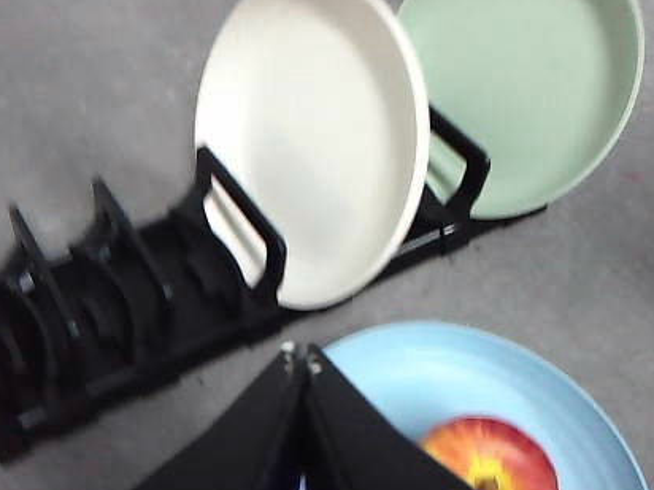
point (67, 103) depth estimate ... 23 in
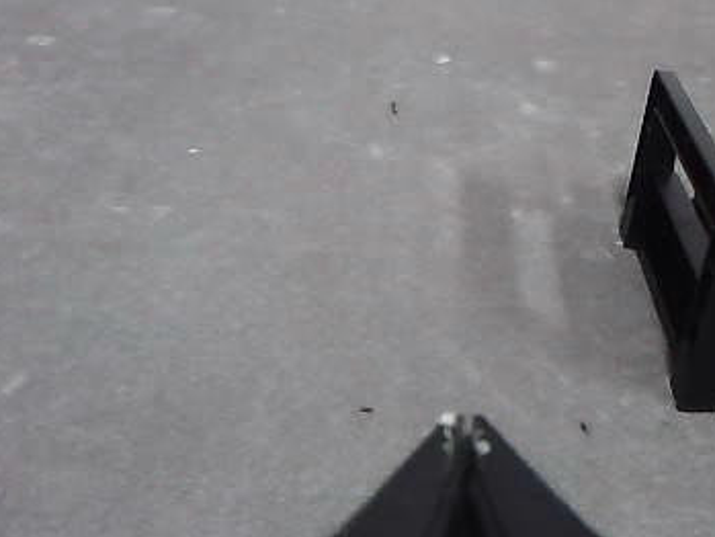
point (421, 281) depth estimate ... 15 in
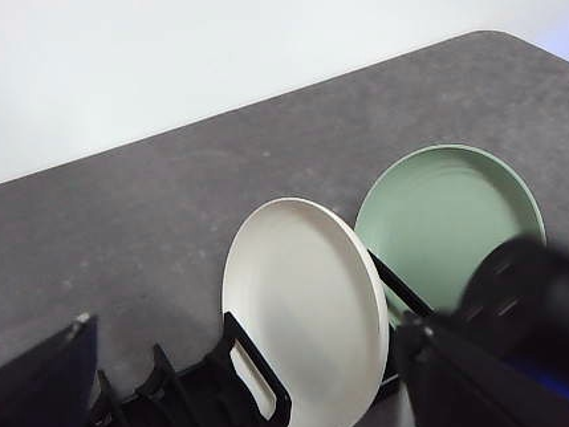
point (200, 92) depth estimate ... 36 in
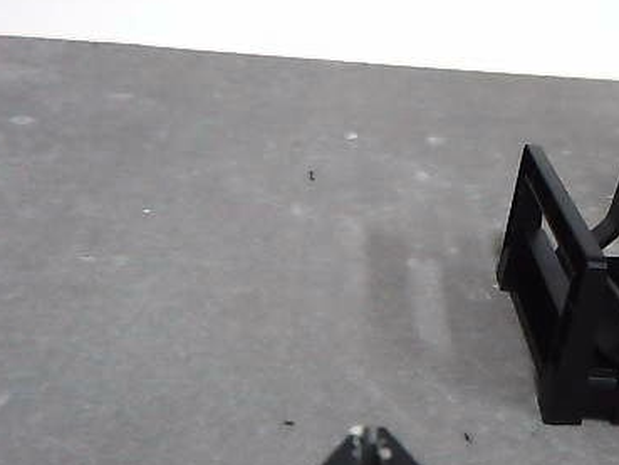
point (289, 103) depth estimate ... 25 in
